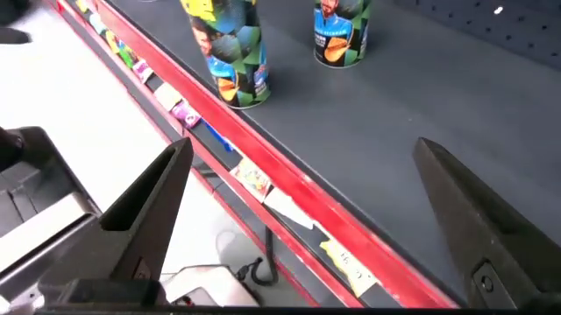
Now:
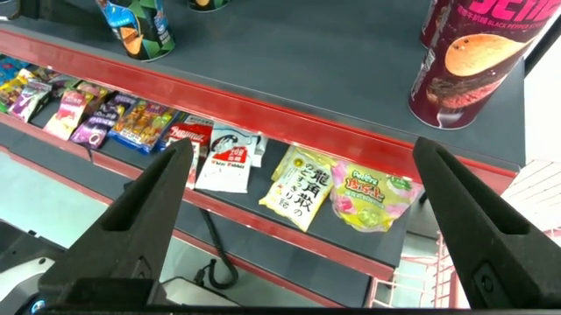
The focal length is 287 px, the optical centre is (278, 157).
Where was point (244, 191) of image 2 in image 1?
[309, 227]
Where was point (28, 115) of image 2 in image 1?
[146, 78]
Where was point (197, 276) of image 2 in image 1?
[241, 271]
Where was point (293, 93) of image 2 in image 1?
[404, 231]
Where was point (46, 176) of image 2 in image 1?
[147, 122]
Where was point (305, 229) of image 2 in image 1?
[358, 295]
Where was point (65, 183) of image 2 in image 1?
[159, 134]
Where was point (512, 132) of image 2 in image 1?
out of view
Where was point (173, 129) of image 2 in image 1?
hidden
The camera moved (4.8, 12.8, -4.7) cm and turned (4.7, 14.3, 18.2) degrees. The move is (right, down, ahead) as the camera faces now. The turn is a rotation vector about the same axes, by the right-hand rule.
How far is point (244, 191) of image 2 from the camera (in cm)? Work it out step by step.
In image 1: (309, 227)
Lens distortion: small
With the camera's turn undone = (309, 227) rotated by (-4.7, -14.3, -18.2) degrees = (263, 250)
Disparity in y = 250 - 191 = 59 px
Pixels from centre = 250 - 157 = 93 px
Depth = (focal length · move down - pixels from centre · move ahead) / disparity = (287 · 12.8 - 93 · (-4.7)) / 59 = (3673.6 - (-437.1)) / 59 = 4110.7 / 59 = 69.7 cm
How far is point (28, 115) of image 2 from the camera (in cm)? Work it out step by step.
In image 1: (146, 78)
Lens distortion: small
With the camera's turn undone = (146, 78) rotated by (-4.7, -14.3, -18.2) degrees = (31, 155)
Disparity in y = 155 - 115 = 40 px
Pixels from centre = 155 - 157 = -2 px
Depth = (focal length · move down - pixels from centre · move ahead) / disparity = (287 · 12.8 - (-2) · (-4.7)) / 40 = (3673.6 - 9.4) / 40 = 3664.2 / 40 = 91.6 cm
